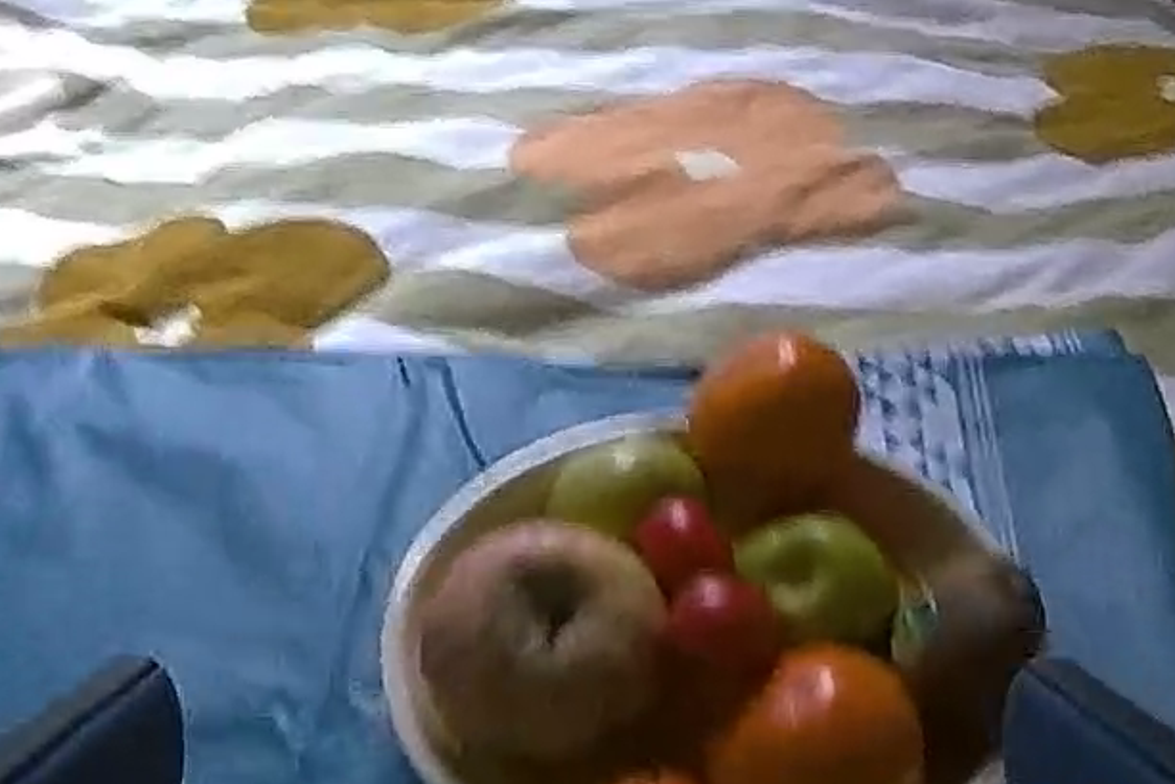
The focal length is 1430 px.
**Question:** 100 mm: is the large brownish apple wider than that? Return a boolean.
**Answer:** False

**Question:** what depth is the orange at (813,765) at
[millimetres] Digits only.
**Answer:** 367

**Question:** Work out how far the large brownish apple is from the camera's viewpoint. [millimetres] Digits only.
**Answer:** 391

